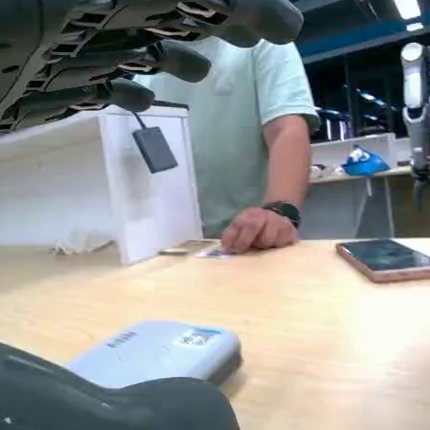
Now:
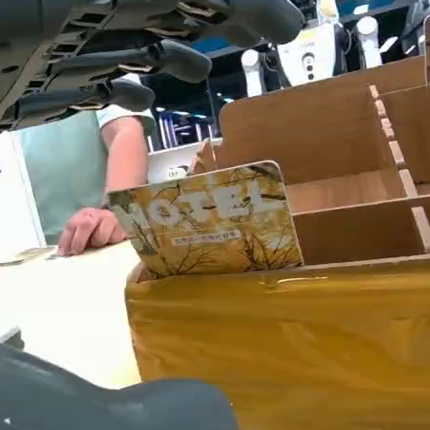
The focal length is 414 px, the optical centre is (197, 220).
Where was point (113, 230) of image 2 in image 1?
[278, 233]
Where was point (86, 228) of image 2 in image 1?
[253, 229]
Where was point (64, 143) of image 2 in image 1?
[223, 139]
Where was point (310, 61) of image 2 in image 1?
out of view
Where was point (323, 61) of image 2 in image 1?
out of view
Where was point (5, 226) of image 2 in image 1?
[170, 217]
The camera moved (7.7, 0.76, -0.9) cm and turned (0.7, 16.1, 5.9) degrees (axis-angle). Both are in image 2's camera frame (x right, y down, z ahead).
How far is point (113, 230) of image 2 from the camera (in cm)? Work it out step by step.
Match in image 1: (278, 233)
Lens distortion: small
Without the rotation = (278, 233) rotated by (-0.7, -16.1, -5.9) degrees = (162, 236)
Disparity in x = 162 - 113 = 49 px
Pixels from centre = 162 - 197 = -35 px
Depth = (focal length * move right - pixels from centre * move ahead) / disparity = (414 * 7.7 - (-35) * (-0.9)) / 49 = (3187.8 - 31.5) / 49 = 3156.3 / 49 = 64.4 cm
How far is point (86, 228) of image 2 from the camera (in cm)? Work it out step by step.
Match in image 1: (253, 229)
Lens distortion: small
Without the rotation = (253, 229) rotated by (-0.7, -16.1, -5.9) degrees = (137, 234)
Disparity in x = 137 - 86 = 51 px
Pixels from centre = 137 - 197 = -60 px
Depth = (focal length * move right - pixels from centre * move ahead) / disparity = (414 * 7.7 - (-60) * (-0.9)) / 51 = (3187.8 - 54) / 51 = 3133.8 / 51 = 61.4 cm
